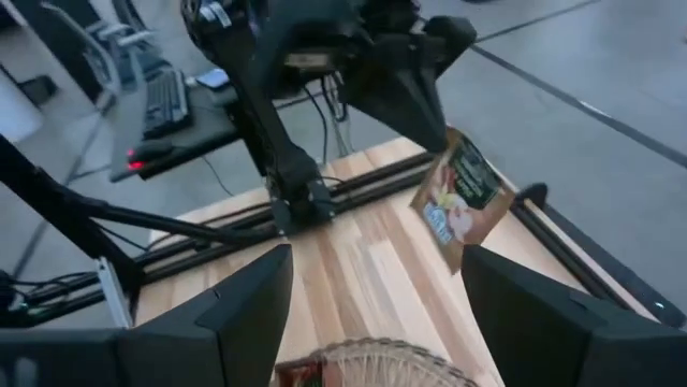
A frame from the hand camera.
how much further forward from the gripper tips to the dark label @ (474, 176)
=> Roughly 10.8 centimeters.
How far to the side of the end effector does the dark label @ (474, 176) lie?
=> 6.9 centimeters right.
